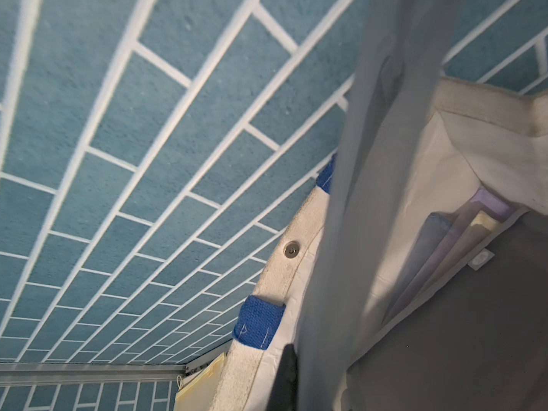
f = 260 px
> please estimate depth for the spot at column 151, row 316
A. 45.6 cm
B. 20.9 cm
A
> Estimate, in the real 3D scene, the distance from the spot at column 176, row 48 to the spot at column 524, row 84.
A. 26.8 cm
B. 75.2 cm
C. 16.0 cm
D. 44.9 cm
A
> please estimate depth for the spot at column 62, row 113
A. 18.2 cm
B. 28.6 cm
A
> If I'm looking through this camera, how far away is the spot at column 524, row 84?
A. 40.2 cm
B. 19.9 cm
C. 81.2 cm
B
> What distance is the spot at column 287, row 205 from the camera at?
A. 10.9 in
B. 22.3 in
A
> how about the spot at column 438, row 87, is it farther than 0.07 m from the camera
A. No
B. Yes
B
